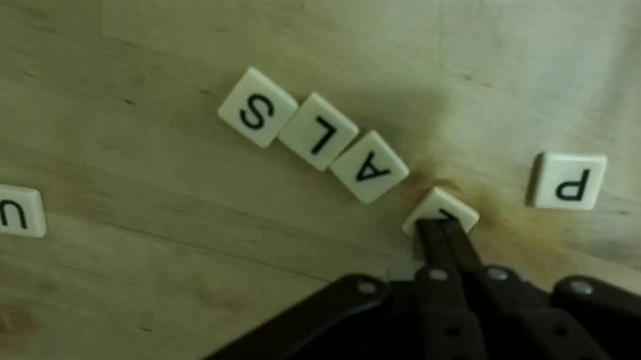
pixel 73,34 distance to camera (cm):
15.7
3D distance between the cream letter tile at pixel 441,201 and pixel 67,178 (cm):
12.8
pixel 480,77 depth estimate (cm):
14.8
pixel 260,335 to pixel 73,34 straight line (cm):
11.1
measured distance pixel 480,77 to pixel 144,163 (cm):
11.2
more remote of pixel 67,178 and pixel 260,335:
pixel 67,178
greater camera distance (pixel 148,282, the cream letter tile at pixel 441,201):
pixel 148,282
